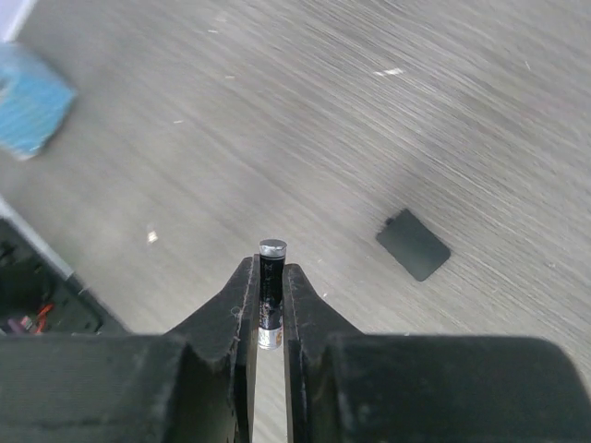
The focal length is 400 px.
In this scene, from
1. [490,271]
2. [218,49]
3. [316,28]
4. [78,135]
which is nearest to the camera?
[490,271]

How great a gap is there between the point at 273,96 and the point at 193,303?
0.747ft

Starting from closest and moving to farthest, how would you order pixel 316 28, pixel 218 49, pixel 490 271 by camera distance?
pixel 490 271 < pixel 316 28 < pixel 218 49

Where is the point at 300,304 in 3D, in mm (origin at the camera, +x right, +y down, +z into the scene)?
(1, 20, 98)

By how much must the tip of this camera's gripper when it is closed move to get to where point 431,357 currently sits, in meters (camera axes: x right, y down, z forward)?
(0.021, -0.006, -0.115)

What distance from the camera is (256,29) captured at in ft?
1.33

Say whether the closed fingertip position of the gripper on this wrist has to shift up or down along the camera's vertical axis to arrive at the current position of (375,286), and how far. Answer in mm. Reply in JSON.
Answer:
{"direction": "down", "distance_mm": 42}

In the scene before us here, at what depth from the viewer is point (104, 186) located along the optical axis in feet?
1.47

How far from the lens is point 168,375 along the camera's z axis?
32 millimetres

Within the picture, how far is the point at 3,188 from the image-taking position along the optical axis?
48.7cm

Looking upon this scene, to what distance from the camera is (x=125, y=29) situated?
44.7 centimetres

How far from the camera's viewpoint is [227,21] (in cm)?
41.4

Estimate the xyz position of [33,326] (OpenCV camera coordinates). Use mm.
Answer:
(-306, 122, 450)

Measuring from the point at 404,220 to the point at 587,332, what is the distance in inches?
6.57

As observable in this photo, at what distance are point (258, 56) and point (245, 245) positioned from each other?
192 mm

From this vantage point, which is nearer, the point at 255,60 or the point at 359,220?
the point at 359,220

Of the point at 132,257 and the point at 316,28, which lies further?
the point at 132,257

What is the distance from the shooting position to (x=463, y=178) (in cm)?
35.2

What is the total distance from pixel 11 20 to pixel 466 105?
55.8 centimetres

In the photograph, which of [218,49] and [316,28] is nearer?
[316,28]

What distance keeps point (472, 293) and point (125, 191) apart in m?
0.37

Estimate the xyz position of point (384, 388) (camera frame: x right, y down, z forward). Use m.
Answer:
(0.007, 0.013, 0.032)

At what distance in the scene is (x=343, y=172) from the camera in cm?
37.9

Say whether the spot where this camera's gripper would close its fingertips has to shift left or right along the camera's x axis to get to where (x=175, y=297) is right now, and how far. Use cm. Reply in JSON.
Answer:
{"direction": "left", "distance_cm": 11.8}

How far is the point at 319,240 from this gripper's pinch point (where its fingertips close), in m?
0.23

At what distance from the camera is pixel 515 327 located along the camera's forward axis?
33.8cm

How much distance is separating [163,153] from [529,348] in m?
0.43
